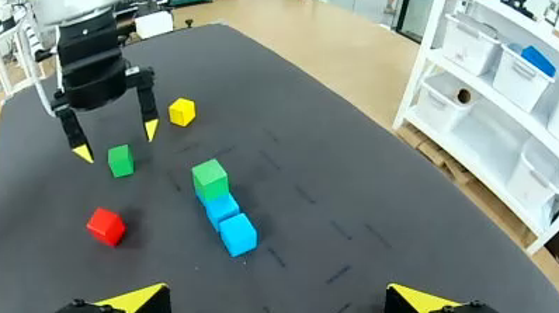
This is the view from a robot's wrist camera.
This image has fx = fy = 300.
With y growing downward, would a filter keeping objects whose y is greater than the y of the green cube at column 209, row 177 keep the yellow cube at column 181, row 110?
no
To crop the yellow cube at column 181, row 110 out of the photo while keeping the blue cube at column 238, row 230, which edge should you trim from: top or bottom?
top
